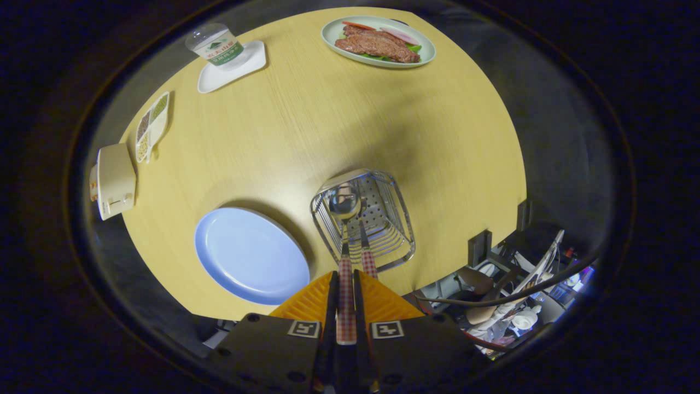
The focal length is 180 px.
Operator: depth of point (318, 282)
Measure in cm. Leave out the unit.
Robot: 12.0
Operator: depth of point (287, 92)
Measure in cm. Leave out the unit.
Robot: 19.7
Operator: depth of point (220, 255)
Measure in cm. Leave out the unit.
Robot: 24.5
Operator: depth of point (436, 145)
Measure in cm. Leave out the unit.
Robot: 24.0
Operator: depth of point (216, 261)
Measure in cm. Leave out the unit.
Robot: 24.5
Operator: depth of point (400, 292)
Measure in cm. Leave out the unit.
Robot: 30.8
